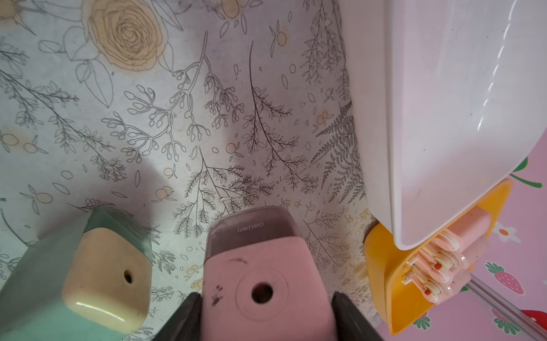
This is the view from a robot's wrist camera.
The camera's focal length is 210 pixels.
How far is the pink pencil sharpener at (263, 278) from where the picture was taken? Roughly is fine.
About 9 cm
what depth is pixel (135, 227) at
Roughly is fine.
About 17 cm
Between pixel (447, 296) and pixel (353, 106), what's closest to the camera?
Pixel (353, 106)
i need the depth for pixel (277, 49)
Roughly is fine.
About 17 cm
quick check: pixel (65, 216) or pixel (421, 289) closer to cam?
Pixel (65, 216)
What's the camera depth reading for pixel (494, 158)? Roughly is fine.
About 31 cm
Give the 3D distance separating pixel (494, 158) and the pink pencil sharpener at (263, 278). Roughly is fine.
About 39 cm
